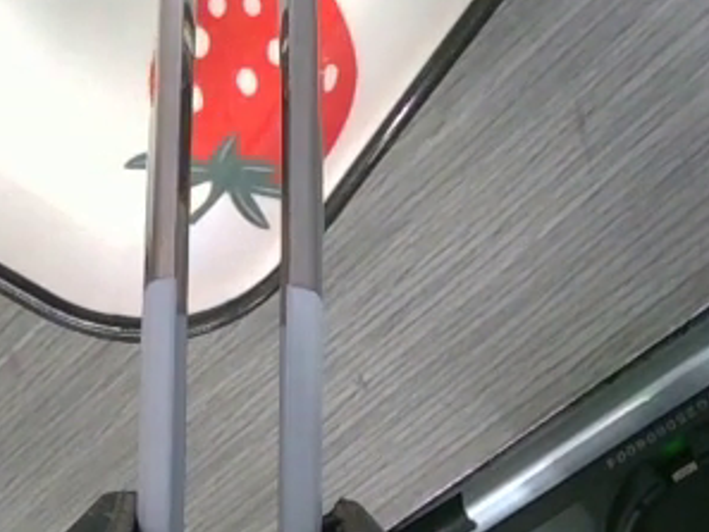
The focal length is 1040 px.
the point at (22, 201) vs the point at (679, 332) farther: The point at (679, 332)
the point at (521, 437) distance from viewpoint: 290 mm
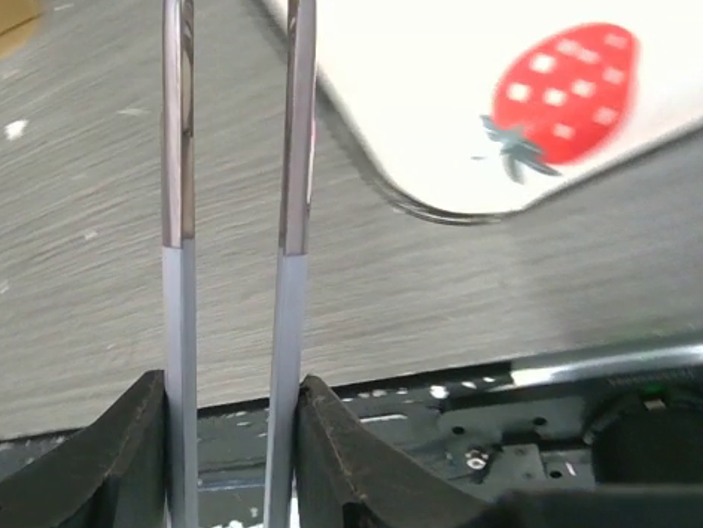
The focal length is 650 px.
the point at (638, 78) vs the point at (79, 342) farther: The point at (79, 342)
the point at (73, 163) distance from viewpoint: 299 mm
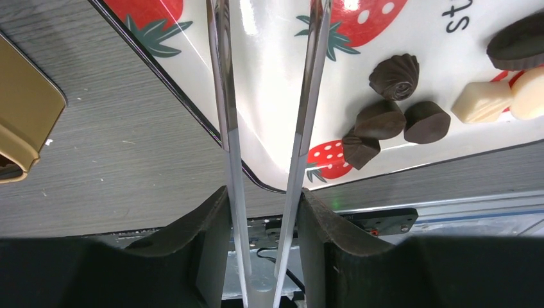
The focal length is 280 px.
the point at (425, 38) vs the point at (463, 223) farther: The point at (463, 223)
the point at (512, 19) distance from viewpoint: 149 mm
